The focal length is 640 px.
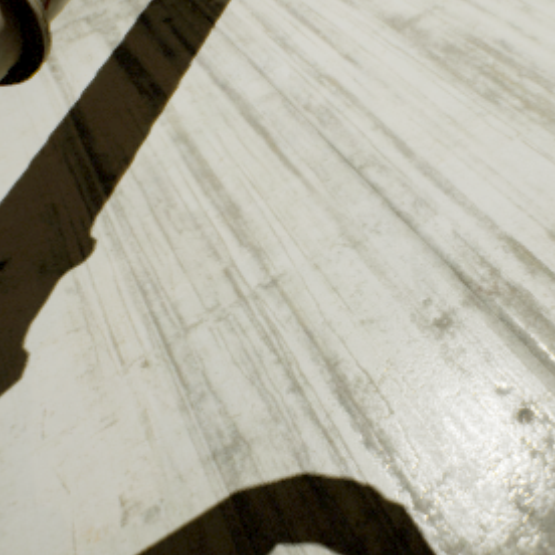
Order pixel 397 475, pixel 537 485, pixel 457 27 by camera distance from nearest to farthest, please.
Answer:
1. pixel 537 485
2. pixel 397 475
3. pixel 457 27

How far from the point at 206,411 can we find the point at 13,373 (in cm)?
87

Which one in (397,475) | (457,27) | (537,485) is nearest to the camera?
(537,485)

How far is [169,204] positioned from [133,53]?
1.54 meters

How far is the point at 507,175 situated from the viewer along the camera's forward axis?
98.9 inches

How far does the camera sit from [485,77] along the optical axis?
116 inches

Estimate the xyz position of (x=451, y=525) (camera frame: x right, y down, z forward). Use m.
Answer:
(0.49, 0.69, 1.76)

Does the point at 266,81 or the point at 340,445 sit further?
the point at 266,81

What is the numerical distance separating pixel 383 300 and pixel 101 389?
1080 millimetres

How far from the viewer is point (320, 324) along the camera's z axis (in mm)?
2336

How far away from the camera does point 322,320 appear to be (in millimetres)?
2344

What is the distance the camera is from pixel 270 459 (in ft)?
6.78

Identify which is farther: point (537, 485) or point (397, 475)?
point (397, 475)

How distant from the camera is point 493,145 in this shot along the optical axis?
2.64 metres

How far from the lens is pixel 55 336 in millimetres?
2718

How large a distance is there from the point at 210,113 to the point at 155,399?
1677 millimetres

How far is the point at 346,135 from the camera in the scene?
2979mm

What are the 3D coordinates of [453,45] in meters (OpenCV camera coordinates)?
(0.91, -1.19, 3.19)

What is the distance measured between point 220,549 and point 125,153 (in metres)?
2.14

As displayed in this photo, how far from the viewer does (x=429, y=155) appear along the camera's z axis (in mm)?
2725

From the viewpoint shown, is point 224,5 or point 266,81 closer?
point 266,81

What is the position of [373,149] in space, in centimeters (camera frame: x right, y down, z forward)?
(44, -58, 286)

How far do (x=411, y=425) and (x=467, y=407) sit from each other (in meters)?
0.18
